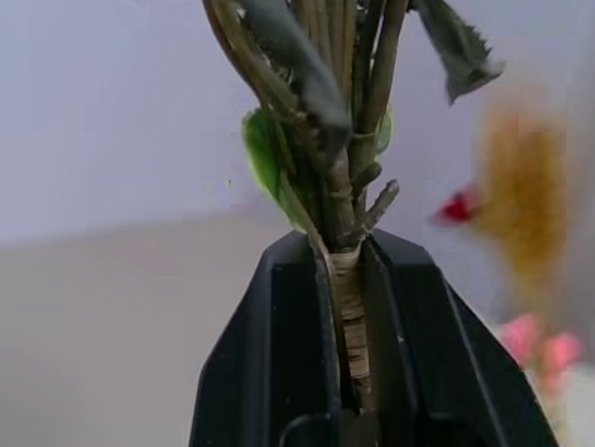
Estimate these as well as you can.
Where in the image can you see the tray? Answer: Tray not visible
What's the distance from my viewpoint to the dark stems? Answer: 90 millimeters
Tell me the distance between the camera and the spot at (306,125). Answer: 80 millimeters
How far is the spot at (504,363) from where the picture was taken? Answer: 70 millimeters
